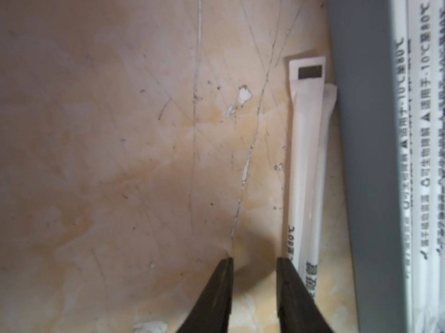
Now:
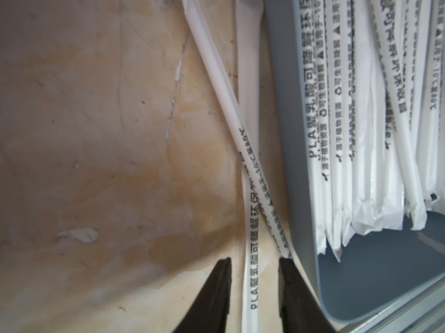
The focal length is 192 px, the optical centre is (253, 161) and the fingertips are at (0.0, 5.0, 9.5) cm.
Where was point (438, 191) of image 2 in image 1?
out of view
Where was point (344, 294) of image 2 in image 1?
out of view
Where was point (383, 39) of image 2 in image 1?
out of view
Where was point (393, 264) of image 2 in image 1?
out of view
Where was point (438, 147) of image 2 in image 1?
out of view
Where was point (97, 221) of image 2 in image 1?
[167, 315]
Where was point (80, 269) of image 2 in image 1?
out of view
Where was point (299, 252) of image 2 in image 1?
out of view
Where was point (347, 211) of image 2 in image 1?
[432, 310]
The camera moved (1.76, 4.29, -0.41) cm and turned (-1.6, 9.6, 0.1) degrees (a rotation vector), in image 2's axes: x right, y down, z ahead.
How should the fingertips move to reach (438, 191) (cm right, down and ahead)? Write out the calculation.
In image 1: out of view, so can't triangulate
Depth by eye: about 14.4 cm
Right of the camera: about 13.9 cm
Down from the camera: about 2.1 cm
Offset = (right, down, depth) - fingertips = (13.9, 2.1, 14.4) - (0.0, 5.0, 9.5) = (13.9, -2.9, 4.9) cm
Between the fingers? no
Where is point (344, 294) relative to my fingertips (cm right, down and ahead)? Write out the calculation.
In image 1: out of view, so can't triangulate
Depth by eye: about 11.1 cm
Right of the camera: about 5.3 cm
Down from the camera: about 7.2 cm
Offset = (right, down, depth) - fingertips = (5.3, 7.2, 11.1) - (0.0, 5.0, 9.5) = (5.3, 2.2, 1.6) cm
Between the fingers? no
